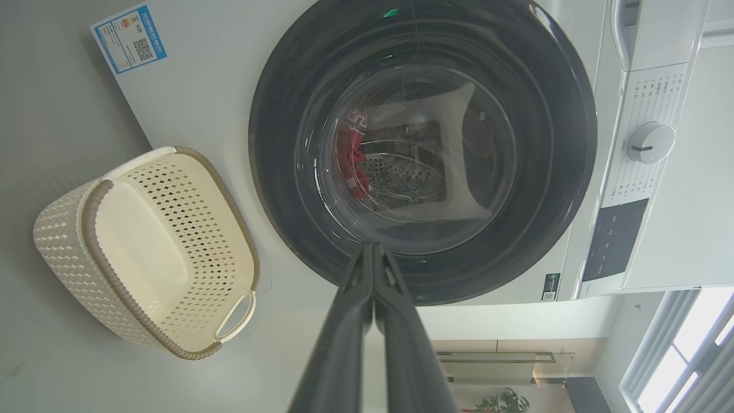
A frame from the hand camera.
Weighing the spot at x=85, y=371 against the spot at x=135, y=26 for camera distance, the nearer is the spot at x=135, y=26.
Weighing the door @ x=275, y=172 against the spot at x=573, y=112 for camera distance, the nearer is the spot at x=573, y=112.
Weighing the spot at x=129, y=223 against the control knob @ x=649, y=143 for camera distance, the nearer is the control knob @ x=649, y=143.
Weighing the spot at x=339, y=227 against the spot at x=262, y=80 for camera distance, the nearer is the spot at x=262, y=80.
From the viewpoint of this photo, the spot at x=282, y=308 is 55.9cm away.
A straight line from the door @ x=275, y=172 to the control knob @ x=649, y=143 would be 49.5cm long.
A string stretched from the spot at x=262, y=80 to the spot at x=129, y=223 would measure 32.8cm.
